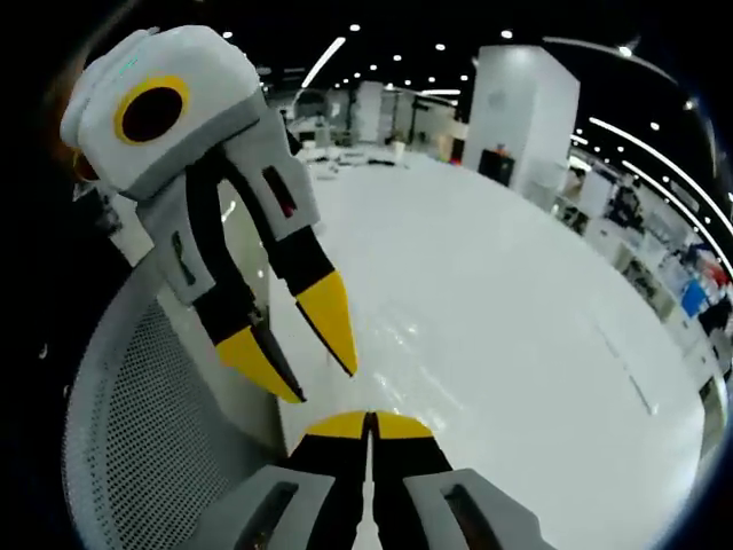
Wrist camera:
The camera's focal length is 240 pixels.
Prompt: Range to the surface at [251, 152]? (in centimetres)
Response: about 8 cm

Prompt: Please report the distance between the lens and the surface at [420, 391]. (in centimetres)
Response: about 24 cm

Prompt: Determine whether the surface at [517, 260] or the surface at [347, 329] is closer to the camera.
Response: the surface at [347, 329]

